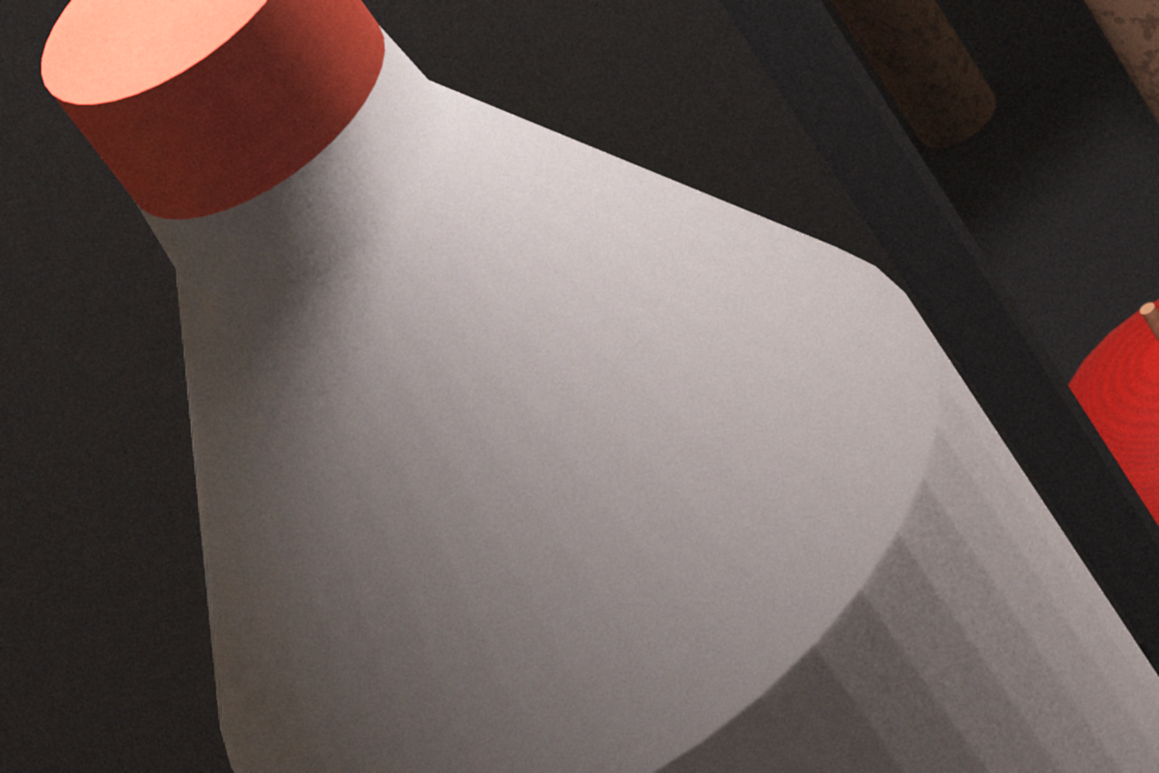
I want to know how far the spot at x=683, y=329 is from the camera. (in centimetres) That's 47.6 centimetres.
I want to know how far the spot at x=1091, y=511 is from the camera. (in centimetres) That's 63.8 centimetres.
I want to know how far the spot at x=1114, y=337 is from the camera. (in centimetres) That's 77.2 centimetres.
